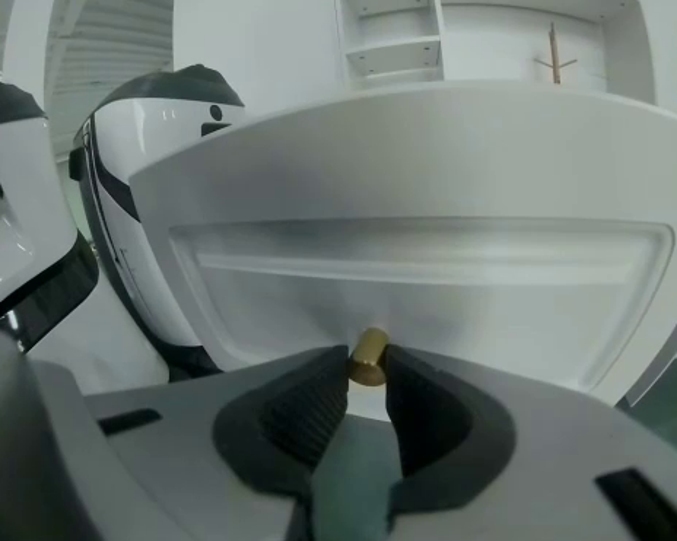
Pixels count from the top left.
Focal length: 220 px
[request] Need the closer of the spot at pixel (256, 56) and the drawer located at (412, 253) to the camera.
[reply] The drawer located at (412, 253).
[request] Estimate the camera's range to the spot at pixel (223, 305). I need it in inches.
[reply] About 5.7 in.
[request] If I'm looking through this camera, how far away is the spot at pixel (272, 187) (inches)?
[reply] About 3.8 in.
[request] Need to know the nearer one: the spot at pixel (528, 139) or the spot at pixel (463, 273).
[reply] The spot at pixel (528, 139).
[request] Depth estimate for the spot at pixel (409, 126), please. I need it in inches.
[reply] About 2.6 in.
